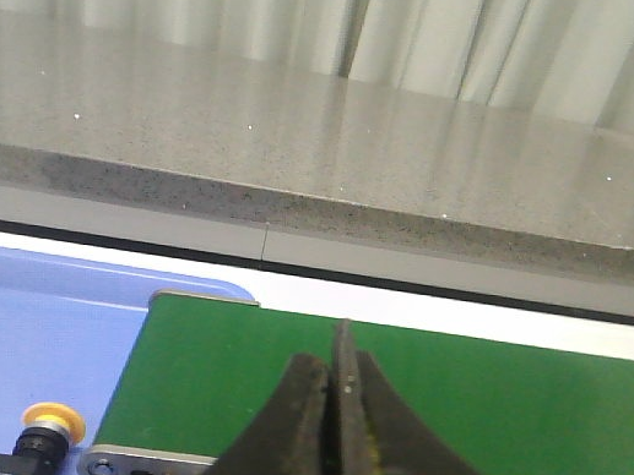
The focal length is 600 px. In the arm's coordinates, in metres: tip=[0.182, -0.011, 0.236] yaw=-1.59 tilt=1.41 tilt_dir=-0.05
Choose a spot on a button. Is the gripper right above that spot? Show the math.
Button: pixel (19, 467)
Spot straight below the gripper: below the picture
Gap right in the picture: about -0.125 m
Gap up in the picture: about 0.150 m
Picture right, in the arm's axes = (cos(yaw), sin(yaw)) = (cos(-1.59), sin(-1.59)) = (-0.019, -1.000)
Picture up, in the arm's axes = (-sin(yaw), cos(yaw)) = (1.000, -0.019)
Move = gap right * picture right + gap up * picture up = -0.125 * (-0.019, -1.000) + 0.150 * (1.000, -0.019) = (0.152, 0.122) m
Goal = tip + move = (0.182, -0.011) + (0.152, 0.122) = (0.334, 0.111) m
Distance to move = sqrt(0.152^2 + 0.122^2) = 0.195 m
Lined up (within 0.02 m)? 0.195 >= 0.02, so no
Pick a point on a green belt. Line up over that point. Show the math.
Green belt: pixel (477, 402)
Spot straight below the gripper: below the picture
Gap right in the picture: about 0.140 m
Gap up in the picture: about 0.215 m
Picture right, in the arm's axes = (cos(yaw), sin(yaw)) = (cos(-1.59), sin(-1.59)) = (-0.019, -1.000)
Picture up, in the arm's axes = (-sin(yaw), cos(yaw)) = (1.000, -0.019)
Move = gap right * picture right + gap up * picture up = 0.140 * (-0.019, -1.000) + 0.215 * (1.000, -0.019) = (0.212, -0.144) m
Goal = tip + move = (0.182, -0.011) + (0.212, -0.144) = (0.394, -0.155) m
Distance to move = sqrt(0.212^2 + (-0.144)^2) = 0.256 m
Lined up to begin with (within 0.02 m)? 0.256 >= 0.02, so no
